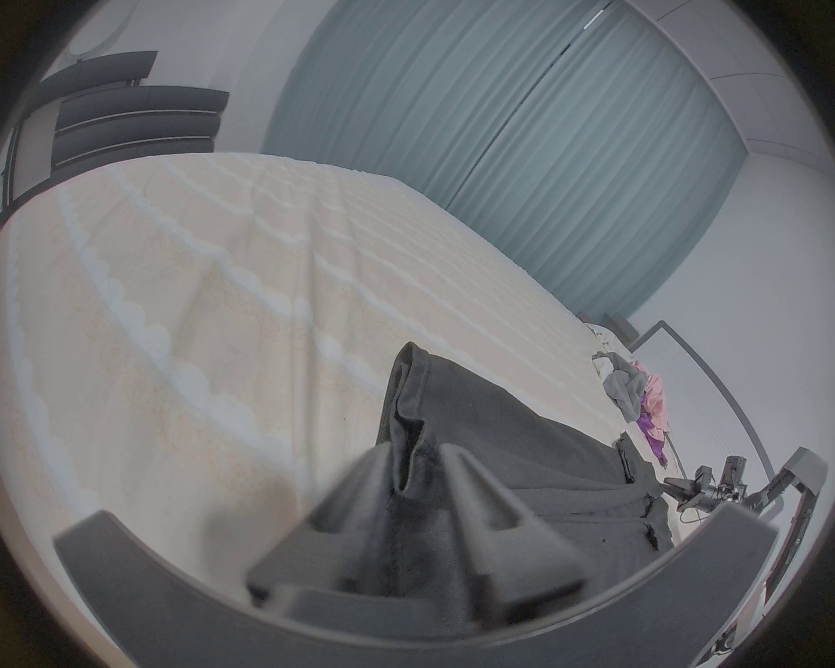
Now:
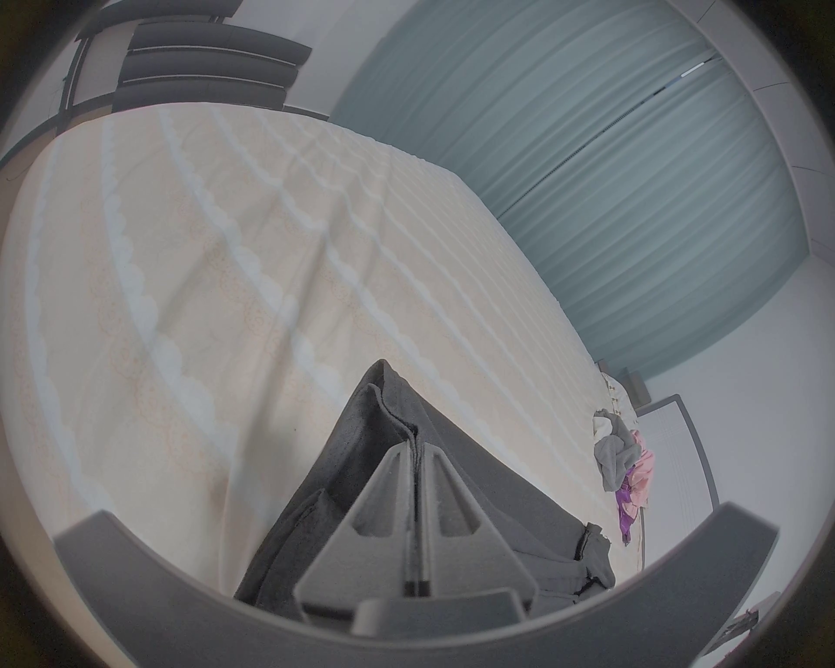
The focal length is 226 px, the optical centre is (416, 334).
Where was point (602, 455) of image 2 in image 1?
[613, 391]
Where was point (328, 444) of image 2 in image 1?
[382, 424]
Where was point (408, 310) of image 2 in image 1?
[403, 296]
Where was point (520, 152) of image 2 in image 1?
[450, 143]
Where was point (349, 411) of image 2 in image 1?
[390, 392]
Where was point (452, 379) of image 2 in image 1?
[464, 347]
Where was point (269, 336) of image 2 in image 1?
[291, 338]
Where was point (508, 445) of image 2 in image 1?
[532, 394]
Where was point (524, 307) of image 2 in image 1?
[497, 279]
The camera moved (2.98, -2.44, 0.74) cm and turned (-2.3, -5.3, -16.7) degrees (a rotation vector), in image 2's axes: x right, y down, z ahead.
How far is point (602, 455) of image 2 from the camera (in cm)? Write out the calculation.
Match in image 1: (613, 391)
Lens distortion: too large to triangulate
Depth ~ 42.4 cm
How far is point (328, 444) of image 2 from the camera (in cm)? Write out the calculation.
Match in image 1: (382, 424)
Lens distortion: too large to triangulate
Depth ~ 11.9 cm
